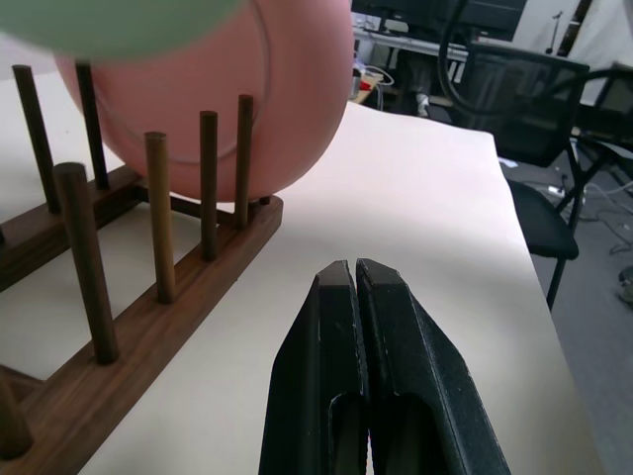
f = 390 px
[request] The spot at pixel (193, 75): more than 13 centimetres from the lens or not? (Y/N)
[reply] Y
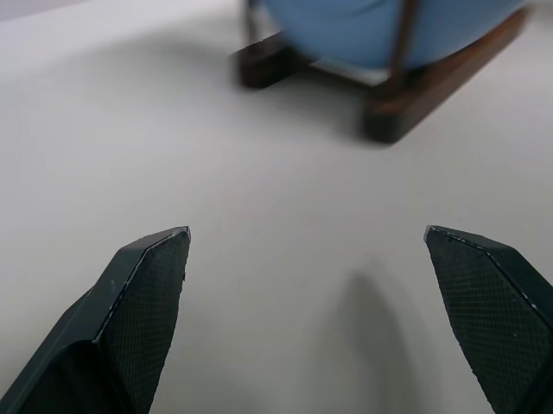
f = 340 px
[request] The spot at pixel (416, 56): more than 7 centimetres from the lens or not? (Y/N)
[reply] Y
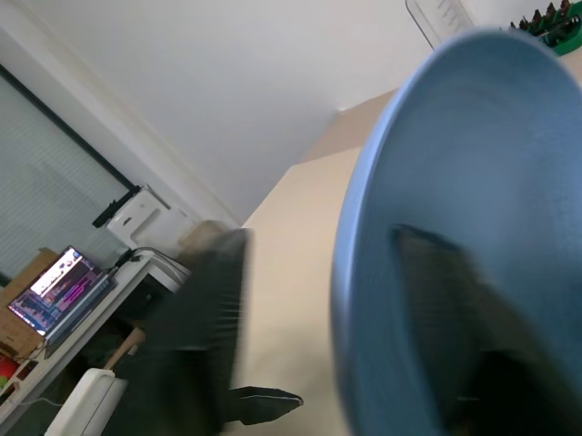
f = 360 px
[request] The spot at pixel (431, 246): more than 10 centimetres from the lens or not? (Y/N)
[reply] N
